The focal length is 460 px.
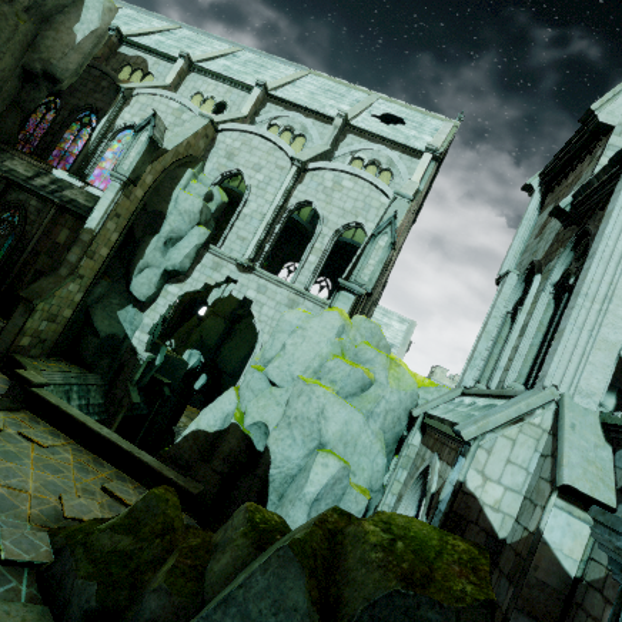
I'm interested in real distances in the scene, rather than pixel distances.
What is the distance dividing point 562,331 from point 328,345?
9.02 meters

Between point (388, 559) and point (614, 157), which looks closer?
point (388, 559)

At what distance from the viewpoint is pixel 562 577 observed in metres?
7.18

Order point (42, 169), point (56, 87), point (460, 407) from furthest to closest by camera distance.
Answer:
point (56, 87)
point (42, 169)
point (460, 407)

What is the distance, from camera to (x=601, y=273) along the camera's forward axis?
344 inches

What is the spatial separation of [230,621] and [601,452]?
5.98 m

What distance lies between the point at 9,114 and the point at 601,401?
1119 inches

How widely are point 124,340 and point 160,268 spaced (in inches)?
161

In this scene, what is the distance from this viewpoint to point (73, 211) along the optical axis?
2071cm

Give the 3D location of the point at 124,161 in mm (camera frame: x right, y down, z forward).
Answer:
(-8672, -6958, 20210)

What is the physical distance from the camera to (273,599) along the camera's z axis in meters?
6.02

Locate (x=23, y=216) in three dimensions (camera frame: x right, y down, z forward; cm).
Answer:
(-1387, -460, 2094)

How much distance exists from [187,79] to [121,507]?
27.3m

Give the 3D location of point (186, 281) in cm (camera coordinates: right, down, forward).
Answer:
(-666, -163, 2377)

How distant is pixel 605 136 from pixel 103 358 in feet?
74.2

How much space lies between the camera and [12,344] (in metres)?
18.4

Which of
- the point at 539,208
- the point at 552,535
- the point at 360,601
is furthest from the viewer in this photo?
the point at 539,208

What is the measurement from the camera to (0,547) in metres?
8.90

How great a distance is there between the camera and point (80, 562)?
8.32m

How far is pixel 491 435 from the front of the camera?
27.7ft

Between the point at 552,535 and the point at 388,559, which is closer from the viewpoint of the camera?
the point at 388,559

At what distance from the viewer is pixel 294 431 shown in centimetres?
1502

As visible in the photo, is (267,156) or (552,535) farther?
(267,156)
